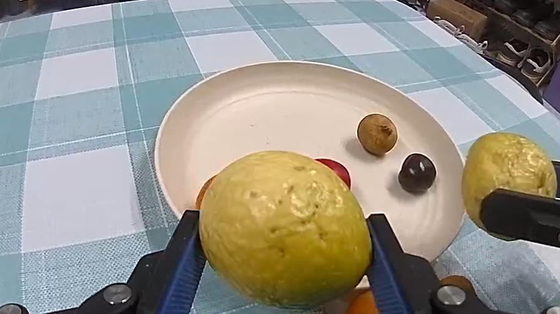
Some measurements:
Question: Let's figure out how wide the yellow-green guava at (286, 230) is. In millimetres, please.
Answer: 46

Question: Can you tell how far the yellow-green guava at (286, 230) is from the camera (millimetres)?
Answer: 96

